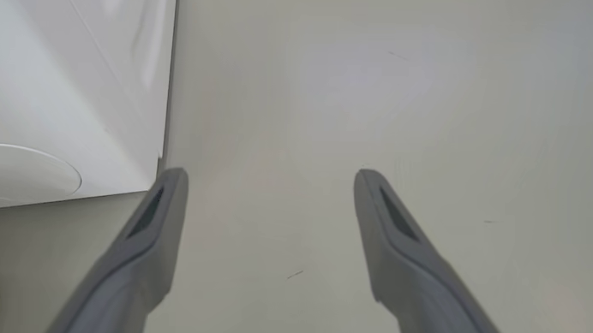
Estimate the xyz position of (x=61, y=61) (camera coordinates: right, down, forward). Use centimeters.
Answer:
(-14.1, -6.2, 23.7)

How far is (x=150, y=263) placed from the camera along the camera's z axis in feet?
0.25

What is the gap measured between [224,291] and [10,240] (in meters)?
0.22

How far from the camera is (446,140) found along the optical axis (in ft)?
1.37

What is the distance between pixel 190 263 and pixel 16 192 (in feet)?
0.56

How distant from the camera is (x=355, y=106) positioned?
444 mm

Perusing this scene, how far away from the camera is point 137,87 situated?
35.8 centimetres

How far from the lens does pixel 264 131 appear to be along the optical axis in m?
0.44

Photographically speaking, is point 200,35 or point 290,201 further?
point 200,35

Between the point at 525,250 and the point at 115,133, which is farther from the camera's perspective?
the point at 525,250

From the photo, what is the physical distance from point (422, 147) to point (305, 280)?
6.53 inches

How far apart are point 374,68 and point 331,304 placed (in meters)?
0.25

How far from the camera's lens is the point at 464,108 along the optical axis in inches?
17.08

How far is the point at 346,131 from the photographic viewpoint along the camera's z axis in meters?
0.43

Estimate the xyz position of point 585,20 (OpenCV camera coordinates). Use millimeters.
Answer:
(321, -163, 478)

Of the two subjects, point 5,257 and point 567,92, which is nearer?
point 5,257

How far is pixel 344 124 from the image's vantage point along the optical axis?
43.4 centimetres

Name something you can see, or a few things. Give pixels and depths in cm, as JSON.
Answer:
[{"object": "round cap", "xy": [13, 173], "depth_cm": 33.6}]
